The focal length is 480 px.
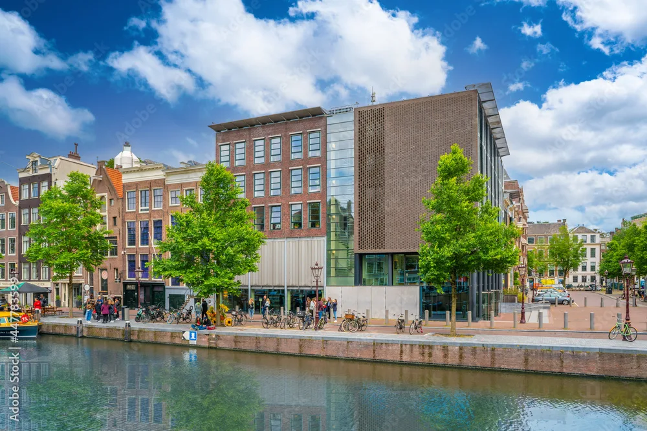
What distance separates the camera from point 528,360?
21.8 meters

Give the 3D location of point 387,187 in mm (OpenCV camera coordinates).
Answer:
(4873, -2177, 36812)

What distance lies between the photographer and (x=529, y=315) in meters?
36.2

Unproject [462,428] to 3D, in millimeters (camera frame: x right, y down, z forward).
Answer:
(4530, 6916, 15641)

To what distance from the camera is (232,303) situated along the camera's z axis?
42000mm

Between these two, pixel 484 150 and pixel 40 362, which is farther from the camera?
pixel 484 150

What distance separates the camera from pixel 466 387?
1994 cm

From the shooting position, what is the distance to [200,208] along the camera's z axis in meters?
31.8

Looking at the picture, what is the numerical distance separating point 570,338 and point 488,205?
7895mm

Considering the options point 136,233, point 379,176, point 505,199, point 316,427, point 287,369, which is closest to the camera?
point 316,427

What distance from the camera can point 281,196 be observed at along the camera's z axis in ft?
133

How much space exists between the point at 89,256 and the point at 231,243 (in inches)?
687

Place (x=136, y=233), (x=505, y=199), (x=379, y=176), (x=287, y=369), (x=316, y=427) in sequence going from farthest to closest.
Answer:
(x=505, y=199) > (x=136, y=233) > (x=379, y=176) > (x=287, y=369) > (x=316, y=427)

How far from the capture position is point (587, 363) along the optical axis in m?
20.9

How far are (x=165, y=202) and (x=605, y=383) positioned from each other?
123 feet

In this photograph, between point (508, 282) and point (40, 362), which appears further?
point (508, 282)

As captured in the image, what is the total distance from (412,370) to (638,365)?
31.0 feet

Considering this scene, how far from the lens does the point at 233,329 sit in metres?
30.1

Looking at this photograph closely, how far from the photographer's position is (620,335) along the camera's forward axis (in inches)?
963

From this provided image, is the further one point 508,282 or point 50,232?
point 508,282

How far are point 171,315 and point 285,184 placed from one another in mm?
13715

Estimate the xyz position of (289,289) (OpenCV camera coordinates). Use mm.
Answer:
(-2807, 6095, 39781)

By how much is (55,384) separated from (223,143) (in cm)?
2638
